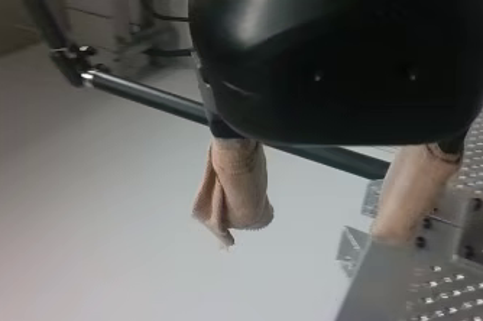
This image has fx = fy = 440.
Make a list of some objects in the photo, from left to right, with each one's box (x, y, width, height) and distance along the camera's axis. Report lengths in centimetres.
1. black metal rod: [23, 0, 46, 49], 62.1 cm
2. black metal rod: [82, 71, 307, 108], 58.6 cm
3. gray metal bracket: [335, 227, 35, 51], 44.1 cm

